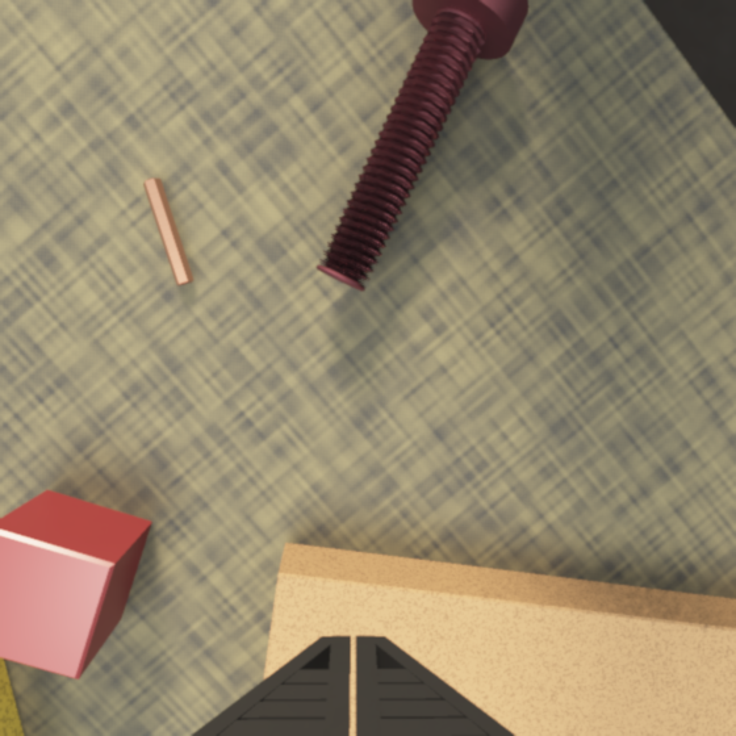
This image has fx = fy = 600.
Quick one: depth of the block at (65,580)? No need to be exact. Tell me briefly.
It's 20 cm away.
Along the viewing direction, how far away is the bolt at (417,124)? No need to be exact. Tell me briefly.
Its depth is about 20 cm.
Calculate the distance from the block at (65,580) to the box at (523,640). No need to be exact. Tell me briefly.
They're about 16 cm apart.
i need the depth for the box at (523,640)
No need to be exact. Tell me briefly.
Looks like 22 cm.
